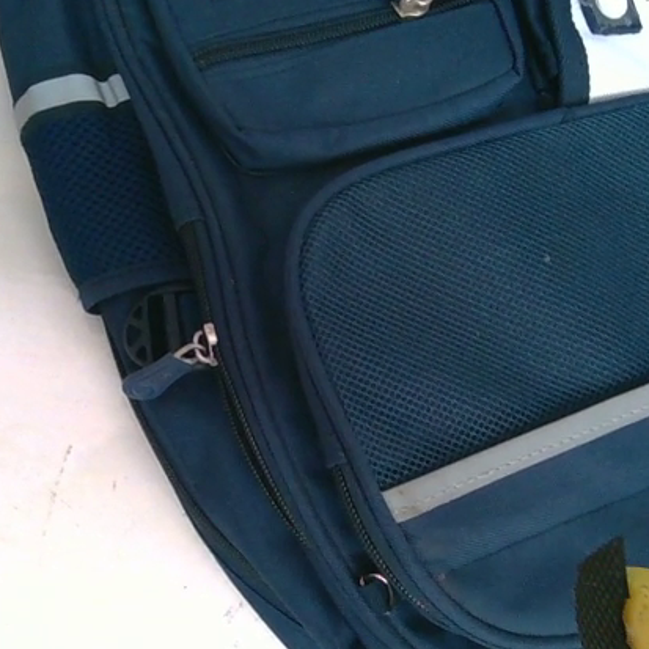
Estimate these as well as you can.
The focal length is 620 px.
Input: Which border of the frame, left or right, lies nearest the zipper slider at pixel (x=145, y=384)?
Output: Left
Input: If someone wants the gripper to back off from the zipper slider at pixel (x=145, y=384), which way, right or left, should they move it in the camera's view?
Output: Right
